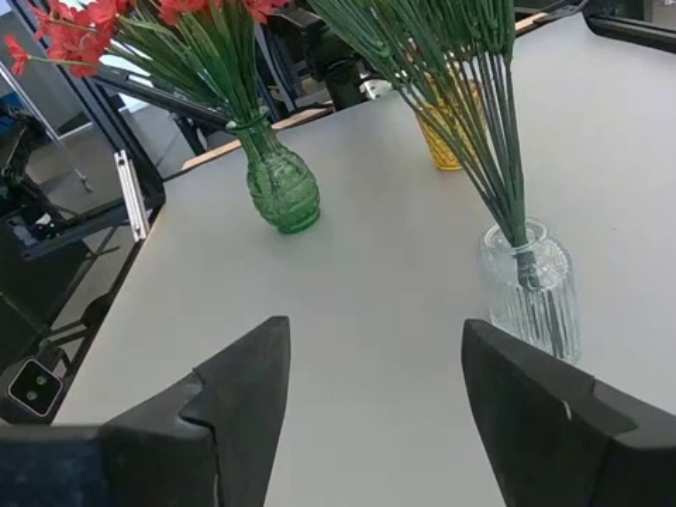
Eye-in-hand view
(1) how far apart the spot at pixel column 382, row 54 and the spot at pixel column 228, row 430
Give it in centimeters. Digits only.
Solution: 21.1
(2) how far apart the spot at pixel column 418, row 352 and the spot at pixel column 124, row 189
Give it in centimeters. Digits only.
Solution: 57.1
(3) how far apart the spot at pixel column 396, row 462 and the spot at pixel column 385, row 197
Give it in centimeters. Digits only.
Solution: 30.2
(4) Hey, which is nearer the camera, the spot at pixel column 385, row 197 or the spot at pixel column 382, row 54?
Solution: spot at pixel column 382, row 54
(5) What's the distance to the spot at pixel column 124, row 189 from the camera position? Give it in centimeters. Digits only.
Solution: 70.5
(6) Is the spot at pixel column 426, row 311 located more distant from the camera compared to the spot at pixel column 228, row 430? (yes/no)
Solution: Yes.
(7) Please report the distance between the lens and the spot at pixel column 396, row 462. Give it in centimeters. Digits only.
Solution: 26.5
